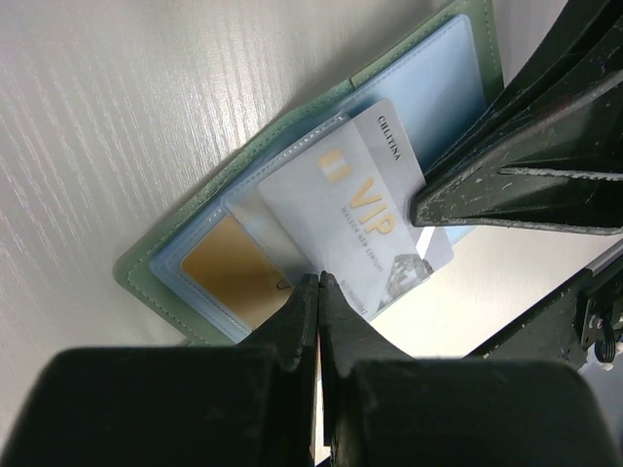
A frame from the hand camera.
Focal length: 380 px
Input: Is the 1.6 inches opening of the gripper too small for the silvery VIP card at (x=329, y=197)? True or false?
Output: True
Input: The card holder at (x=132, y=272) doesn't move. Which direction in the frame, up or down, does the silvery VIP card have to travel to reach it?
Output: Down
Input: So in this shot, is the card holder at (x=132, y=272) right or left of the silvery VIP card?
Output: Left
